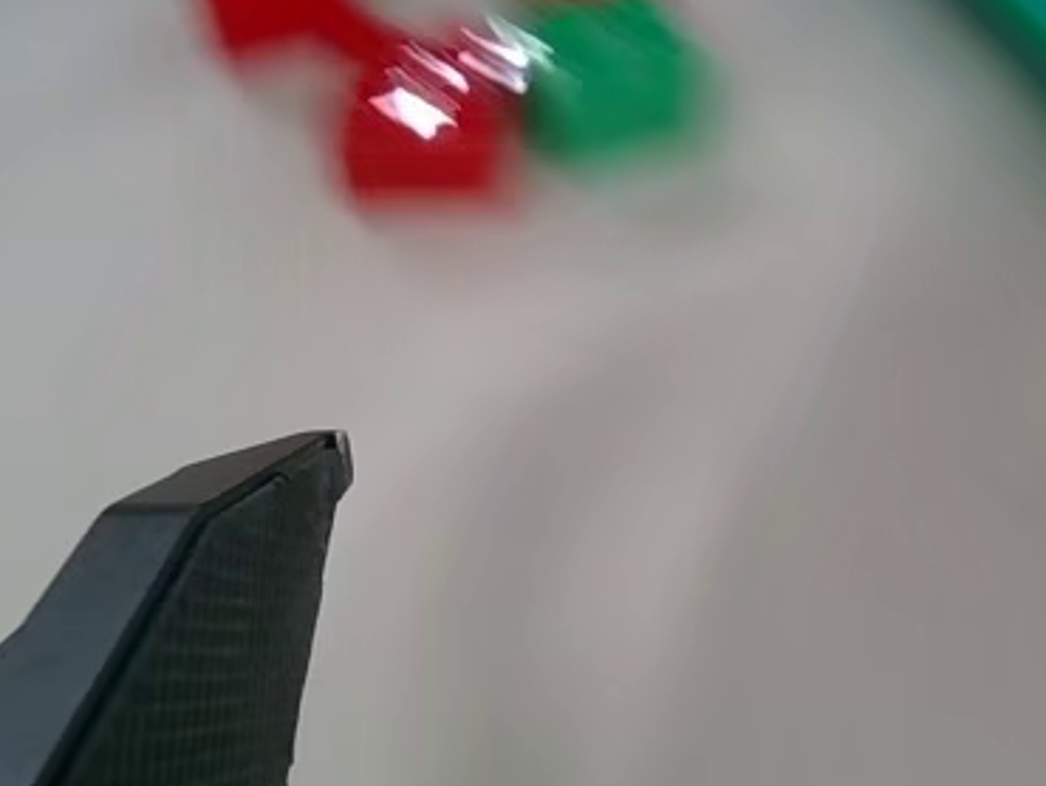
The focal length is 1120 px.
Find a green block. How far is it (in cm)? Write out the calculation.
Pixel: (617, 80)
Endpoints: (530, 88), (700, 61)
Size in pixels = sqrt((700 - 530)**2 + (88 - 61)**2) = 172 px
Real size ~ 3.5 cm
Depth = focal length * real size / size in pixels = 1120 * 3.5 / 172 = 22.8 cm
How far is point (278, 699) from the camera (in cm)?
8.4
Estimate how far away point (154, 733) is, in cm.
6.5
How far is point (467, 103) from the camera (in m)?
0.217
